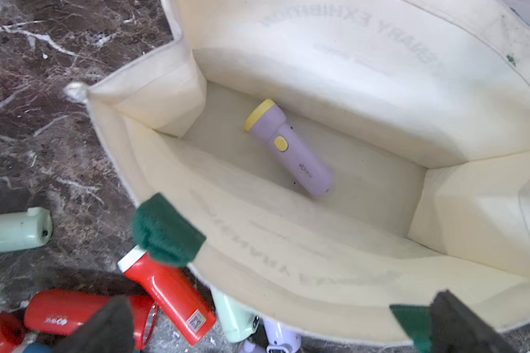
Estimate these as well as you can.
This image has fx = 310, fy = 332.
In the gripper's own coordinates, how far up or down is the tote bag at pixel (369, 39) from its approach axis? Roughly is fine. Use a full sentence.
To bring the jaws onto the tote bag vertically in the wrist view, the gripper should travel 3 cm up.
